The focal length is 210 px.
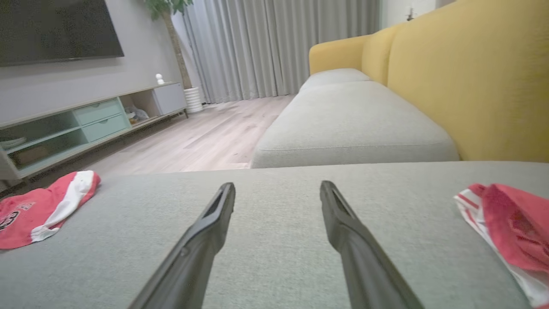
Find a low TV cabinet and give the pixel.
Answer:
[85,120]

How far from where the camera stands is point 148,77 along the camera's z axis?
2.688m

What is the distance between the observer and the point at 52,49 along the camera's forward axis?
167.2cm

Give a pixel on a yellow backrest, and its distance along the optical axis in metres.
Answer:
[463,77], 0.531 metres

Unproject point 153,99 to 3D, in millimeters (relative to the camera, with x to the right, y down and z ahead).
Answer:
(-1407, -843, 2434)

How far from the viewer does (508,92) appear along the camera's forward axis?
1.293 ft

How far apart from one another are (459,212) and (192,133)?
229.4 cm

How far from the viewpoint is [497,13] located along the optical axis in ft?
1.346

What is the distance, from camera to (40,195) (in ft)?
1.266

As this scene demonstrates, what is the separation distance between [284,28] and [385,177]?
139.20 inches

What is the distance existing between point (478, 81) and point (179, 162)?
1.598 metres

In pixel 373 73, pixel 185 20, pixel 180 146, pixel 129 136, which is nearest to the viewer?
pixel 373 73

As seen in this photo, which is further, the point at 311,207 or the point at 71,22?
the point at 71,22

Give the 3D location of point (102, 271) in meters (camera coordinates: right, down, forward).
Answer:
(-0.195, 0.113, 0.232)

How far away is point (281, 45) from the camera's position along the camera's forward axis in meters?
3.245

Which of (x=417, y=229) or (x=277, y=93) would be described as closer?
(x=417, y=229)

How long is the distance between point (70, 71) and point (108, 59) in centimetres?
44.3

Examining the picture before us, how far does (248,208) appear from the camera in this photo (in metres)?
0.292

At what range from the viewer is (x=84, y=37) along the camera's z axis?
6.240 feet
